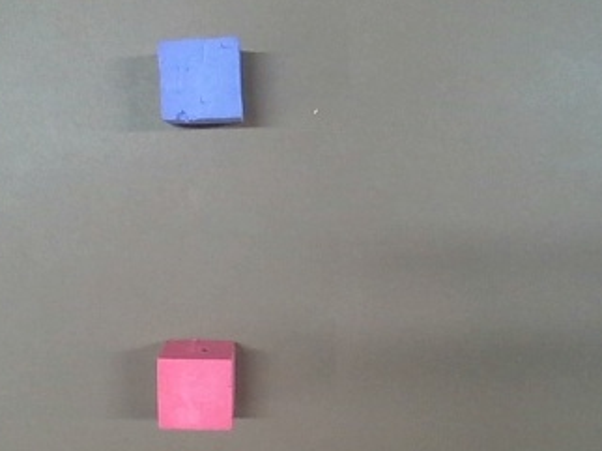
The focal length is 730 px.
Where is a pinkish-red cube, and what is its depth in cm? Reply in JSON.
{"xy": [197, 386], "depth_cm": 58.0}
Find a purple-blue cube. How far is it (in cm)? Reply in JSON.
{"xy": [204, 83], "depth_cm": 54.1}
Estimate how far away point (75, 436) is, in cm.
65.0
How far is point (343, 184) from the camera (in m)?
0.61
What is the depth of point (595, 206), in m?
0.61
